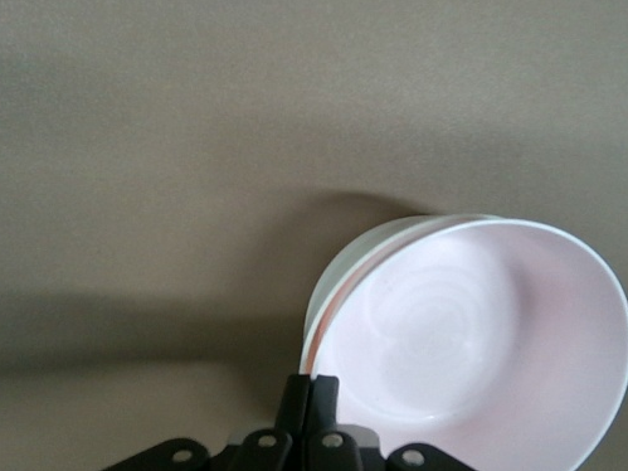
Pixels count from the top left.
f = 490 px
Input: is the point at [529, 92] further away than 40 centimetres from cam
Output: no
Input: What's the depth of the white bowl at [353, 270] in this frame in cm? Round it. Say it as you would aloud.
Output: sixteen centimetres
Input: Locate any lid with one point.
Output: not visible
